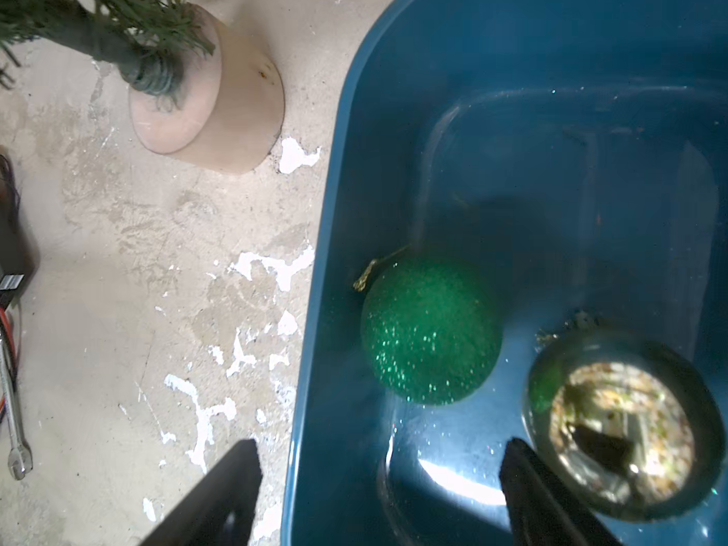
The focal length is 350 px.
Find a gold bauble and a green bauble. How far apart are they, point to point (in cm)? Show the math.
Gold bauble: at (623, 421), depth ≈ 10.6 cm
Green bauble: at (429, 329), depth ≈ 12.4 cm
Difference across the image ≈ 6.1 cm
Depth difference = 12.4 - 10.6 = 1.8 cm
Straight-line distance = √(difference across the image² + depth difference²) = √(6.1² + 1.8²) = 6.4 cm
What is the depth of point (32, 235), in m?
0.343
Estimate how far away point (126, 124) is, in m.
0.285
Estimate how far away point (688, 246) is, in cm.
13.6
